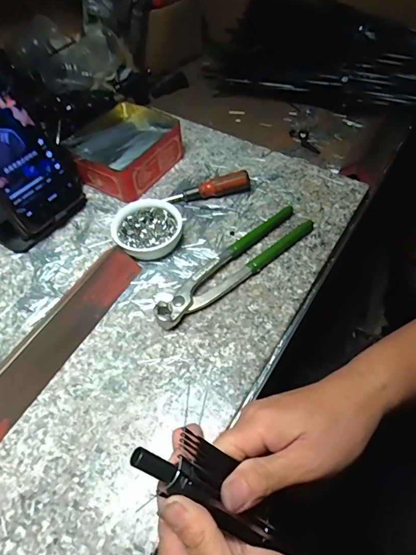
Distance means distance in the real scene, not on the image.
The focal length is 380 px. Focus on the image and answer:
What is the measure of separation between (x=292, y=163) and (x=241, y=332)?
0.847 ft

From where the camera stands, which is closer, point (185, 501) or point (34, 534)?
point (185, 501)

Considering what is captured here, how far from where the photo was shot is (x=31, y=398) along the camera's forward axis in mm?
333

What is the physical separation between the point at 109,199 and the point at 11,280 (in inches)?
5.67

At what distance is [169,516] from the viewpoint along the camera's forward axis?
206 millimetres

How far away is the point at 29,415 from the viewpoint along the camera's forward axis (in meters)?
0.326

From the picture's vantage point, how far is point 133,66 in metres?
0.672

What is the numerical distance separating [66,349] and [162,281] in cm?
10.9

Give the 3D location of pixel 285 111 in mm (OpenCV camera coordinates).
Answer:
(129, -278, 624)

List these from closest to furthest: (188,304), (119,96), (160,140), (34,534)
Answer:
1. (34,534)
2. (188,304)
3. (160,140)
4. (119,96)

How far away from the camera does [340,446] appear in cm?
22.8

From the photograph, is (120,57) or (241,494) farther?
(120,57)

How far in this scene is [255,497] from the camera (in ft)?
0.727

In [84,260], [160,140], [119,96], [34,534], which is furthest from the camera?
[119,96]

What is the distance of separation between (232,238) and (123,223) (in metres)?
0.119

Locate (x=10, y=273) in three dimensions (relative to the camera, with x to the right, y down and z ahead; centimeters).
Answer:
(-20.5, -0.4, 41.6)

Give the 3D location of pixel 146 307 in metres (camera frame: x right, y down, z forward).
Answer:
(-0.060, 0.029, 0.381)

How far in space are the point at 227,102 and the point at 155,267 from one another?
39.1 cm

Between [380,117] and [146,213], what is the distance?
414mm

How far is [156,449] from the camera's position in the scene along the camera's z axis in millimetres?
302

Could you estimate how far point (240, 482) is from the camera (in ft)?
0.735

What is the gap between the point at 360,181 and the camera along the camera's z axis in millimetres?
469

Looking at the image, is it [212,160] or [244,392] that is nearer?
[244,392]
